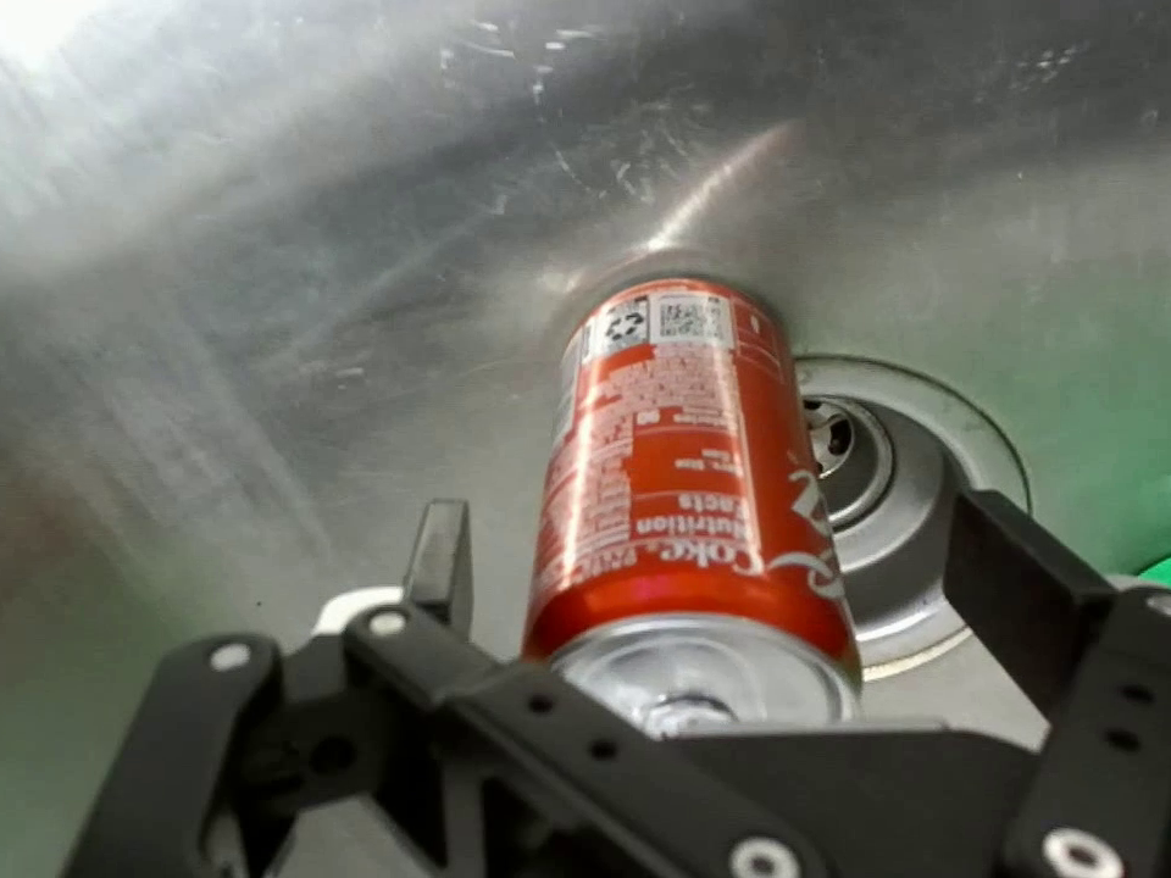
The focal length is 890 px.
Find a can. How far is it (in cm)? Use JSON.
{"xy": [687, 605], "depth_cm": 13.1}
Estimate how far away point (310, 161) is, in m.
0.20
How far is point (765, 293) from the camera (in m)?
0.20
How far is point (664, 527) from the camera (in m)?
0.14
